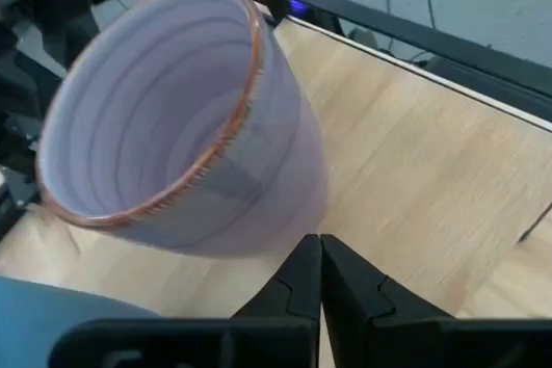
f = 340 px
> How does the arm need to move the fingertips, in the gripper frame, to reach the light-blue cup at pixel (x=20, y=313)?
9.2 centimeters left, 1.4 centimeters down, 1.5 centimeters back
